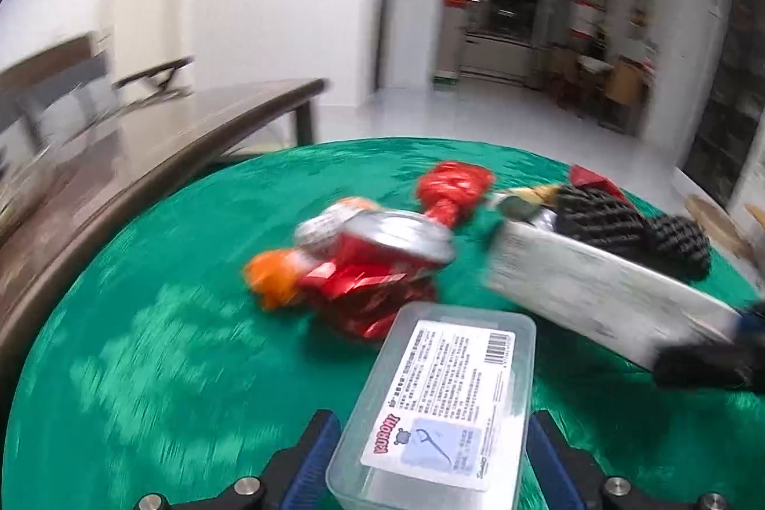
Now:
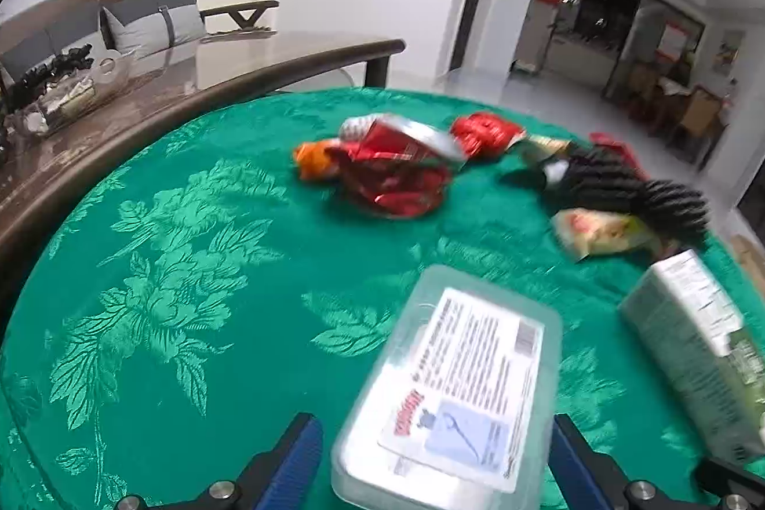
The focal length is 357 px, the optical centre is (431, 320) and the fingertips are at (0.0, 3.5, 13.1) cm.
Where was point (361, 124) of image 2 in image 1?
[324, 228]
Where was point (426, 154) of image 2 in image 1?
[420, 269]
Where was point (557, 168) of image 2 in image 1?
[546, 218]
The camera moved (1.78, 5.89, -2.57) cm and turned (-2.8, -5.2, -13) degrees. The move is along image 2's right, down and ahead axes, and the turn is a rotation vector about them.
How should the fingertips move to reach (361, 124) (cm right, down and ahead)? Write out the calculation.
Same point in image 1: (324, 228)
Lens distortion: too large to triangulate
Depth by eye ≈ 19.8 cm
Right of the camera ≈ -4.4 cm
Down from the camera ≈ -12.4 cm
From the fingertips = (right, down, depth) − fingertips = (-4.4, -12.4, 19.8) − (0.0, 3.5, 13.1) = (-4.4, -15.9, 6.7) cm
Between the fingers? no
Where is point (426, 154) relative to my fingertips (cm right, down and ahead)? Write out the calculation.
Same point in image 1: (420, 269)
Lens distortion: too large to triangulate
Depth by eye ≈ 17.9 cm
Right of the camera ≈ -0.3 cm
Down from the camera ≈ -9.0 cm
From the fingertips = (right, down, depth) − fingertips = (-0.3, -9.0, 17.9) − (0.0, 3.5, 13.1) = (-0.3, -12.5, 4.8) cm
Between the fingers? no
